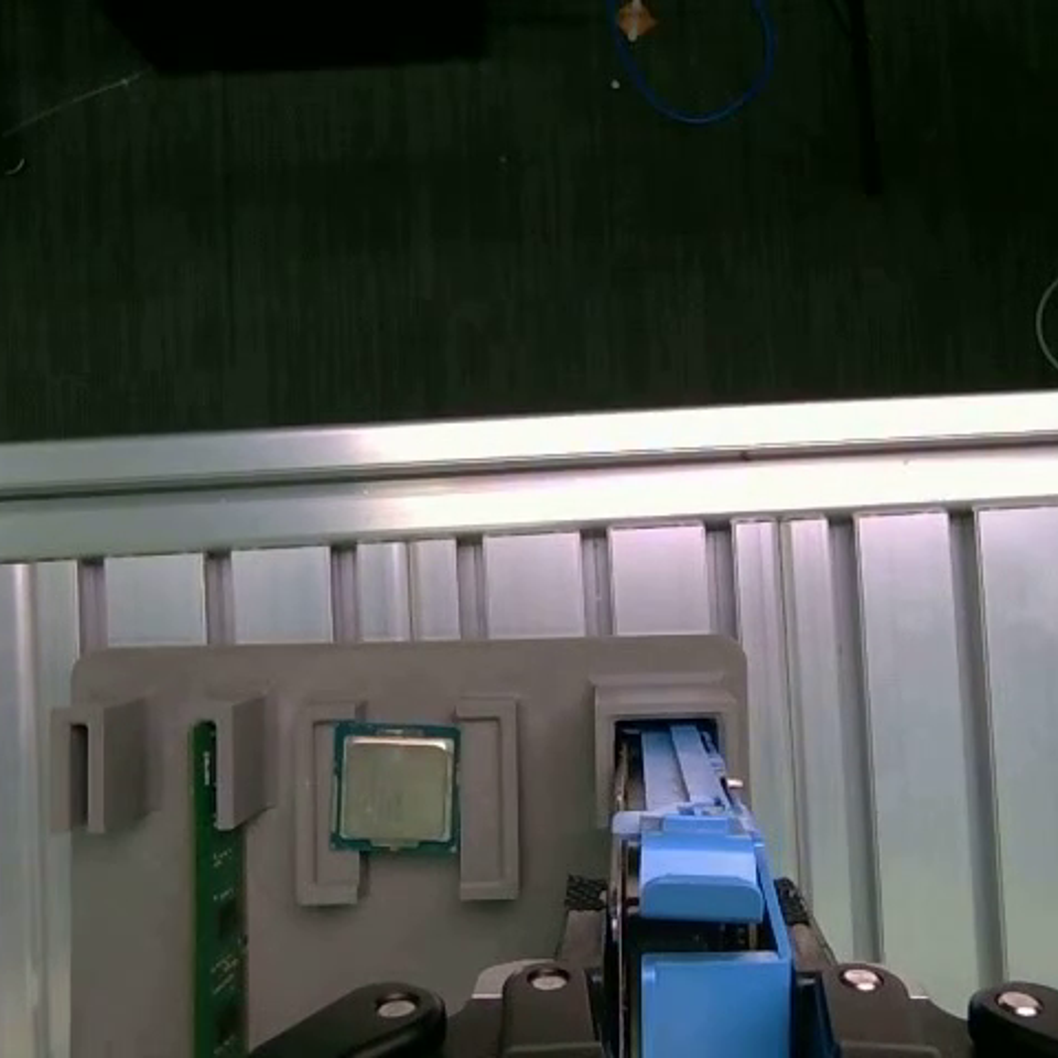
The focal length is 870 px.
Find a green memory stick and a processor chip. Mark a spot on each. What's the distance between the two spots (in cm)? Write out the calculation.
Green memory stick: at (219, 931), depth ≈ 24.8 cm
Processor chip: at (395, 772), depth ≈ 25.3 cm
Gap across the image ≈ 6.7 cm
Depth gap = 25.3 - 24.8 = 0.5 cm
Total distance = sqrt(gap across the image^2 + depth gap^2) = sqrt(6.7^2 + 0.5^2) = 6.7 cm
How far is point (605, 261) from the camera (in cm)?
108.2
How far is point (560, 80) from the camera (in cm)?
109.4
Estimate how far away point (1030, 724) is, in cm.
28.0
